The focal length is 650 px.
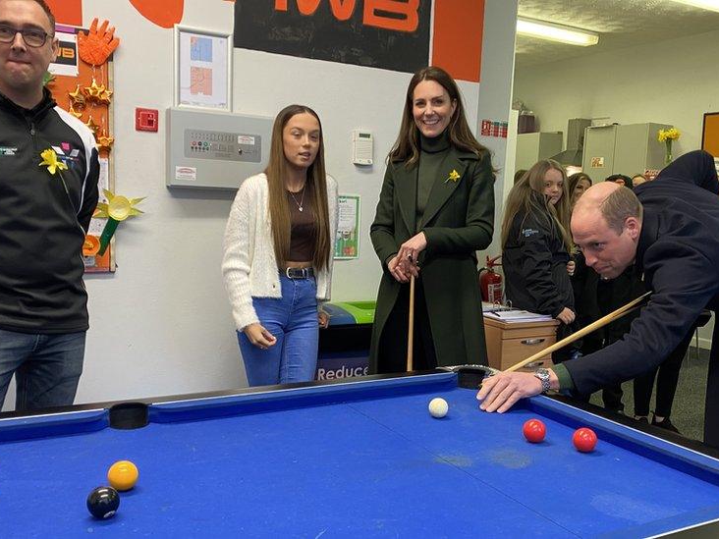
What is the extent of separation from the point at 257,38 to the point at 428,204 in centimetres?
131

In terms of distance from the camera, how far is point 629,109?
23.2ft

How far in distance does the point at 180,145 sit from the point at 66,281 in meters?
1.17

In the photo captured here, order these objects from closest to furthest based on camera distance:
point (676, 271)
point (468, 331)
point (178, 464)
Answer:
1. point (178, 464)
2. point (676, 271)
3. point (468, 331)

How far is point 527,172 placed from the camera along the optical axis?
3650 millimetres

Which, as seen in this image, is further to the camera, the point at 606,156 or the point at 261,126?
the point at 606,156

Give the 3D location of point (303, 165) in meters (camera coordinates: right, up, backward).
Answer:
(-0.21, 0.39, -2.41)

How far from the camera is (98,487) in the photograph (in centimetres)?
110

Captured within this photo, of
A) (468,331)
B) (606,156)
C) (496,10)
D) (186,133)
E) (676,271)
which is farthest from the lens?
(606,156)

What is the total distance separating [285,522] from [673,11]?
20.0ft

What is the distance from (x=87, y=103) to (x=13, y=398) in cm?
127

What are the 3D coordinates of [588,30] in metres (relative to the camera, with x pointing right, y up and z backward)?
(2.32, 2.42, -6.50)

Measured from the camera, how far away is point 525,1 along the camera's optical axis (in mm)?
5566

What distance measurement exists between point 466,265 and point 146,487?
155 cm

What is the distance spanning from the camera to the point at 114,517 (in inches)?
40.7

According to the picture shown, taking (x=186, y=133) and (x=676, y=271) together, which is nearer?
(x=676, y=271)

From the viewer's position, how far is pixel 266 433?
1.43m

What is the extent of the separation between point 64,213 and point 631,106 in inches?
262

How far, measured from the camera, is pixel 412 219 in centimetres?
244

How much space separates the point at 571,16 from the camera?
598cm

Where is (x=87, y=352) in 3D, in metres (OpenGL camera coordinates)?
(-1.18, -0.36, -2.83)

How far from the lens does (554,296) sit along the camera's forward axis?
3.50 m

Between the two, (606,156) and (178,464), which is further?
(606,156)
